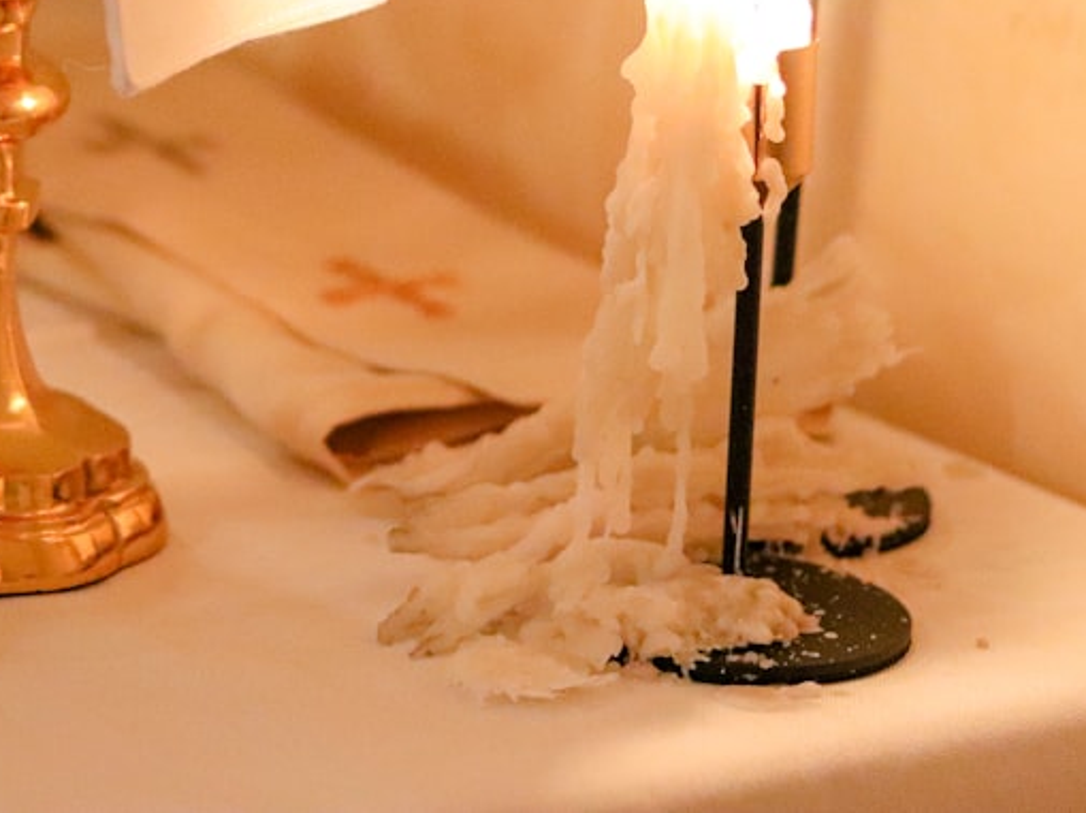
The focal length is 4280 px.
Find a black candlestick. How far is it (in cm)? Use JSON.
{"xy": [818, 587], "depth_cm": 91.4}
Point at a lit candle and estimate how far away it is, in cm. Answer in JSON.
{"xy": [668, 208], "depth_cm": 85.8}
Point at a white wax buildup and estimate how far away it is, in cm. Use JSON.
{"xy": [647, 391], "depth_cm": 92.1}
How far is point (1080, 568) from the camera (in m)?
0.94
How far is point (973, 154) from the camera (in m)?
1.00
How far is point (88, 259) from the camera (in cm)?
110.5
